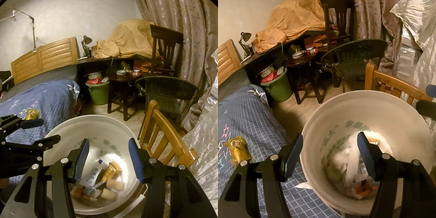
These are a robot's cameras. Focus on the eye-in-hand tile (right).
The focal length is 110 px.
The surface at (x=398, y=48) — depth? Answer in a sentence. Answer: The scene depth at the surface at (x=398, y=48) is 62.5 centimeters.
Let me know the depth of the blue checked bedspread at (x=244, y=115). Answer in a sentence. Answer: The blue checked bedspread at (x=244, y=115) is at a depth of 32.7 centimeters.
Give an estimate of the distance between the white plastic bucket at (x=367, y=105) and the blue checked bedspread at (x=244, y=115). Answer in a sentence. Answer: A string stretched from the white plastic bucket at (x=367, y=105) to the blue checked bedspread at (x=244, y=115) would measure 41.4 centimeters.
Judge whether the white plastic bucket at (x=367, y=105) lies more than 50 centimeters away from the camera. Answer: No.
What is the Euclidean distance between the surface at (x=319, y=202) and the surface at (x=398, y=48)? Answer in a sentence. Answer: The segment joining the surface at (x=319, y=202) and the surface at (x=398, y=48) has a length of 96.6 centimeters.
